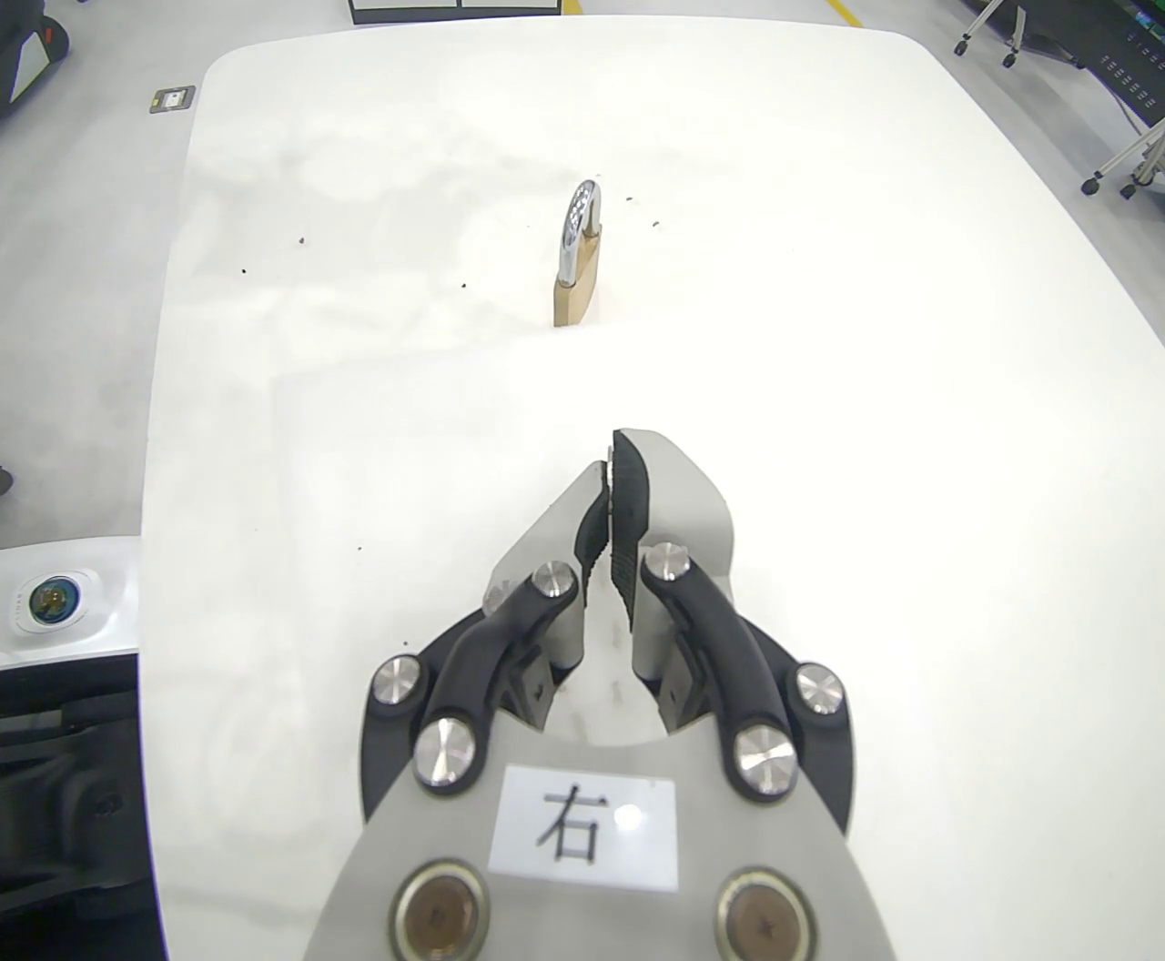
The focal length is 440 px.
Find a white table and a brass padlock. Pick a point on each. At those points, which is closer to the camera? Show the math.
White table: at (820, 274), depth ≈ 24.1 cm
Brass padlock: at (577, 274), depth ≈ 18.7 cm
Comparison: 18.7 < 24.1
Closer to the camera: brass padlock
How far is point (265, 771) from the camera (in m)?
0.135
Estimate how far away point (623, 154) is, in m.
0.264
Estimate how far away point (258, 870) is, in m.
0.123
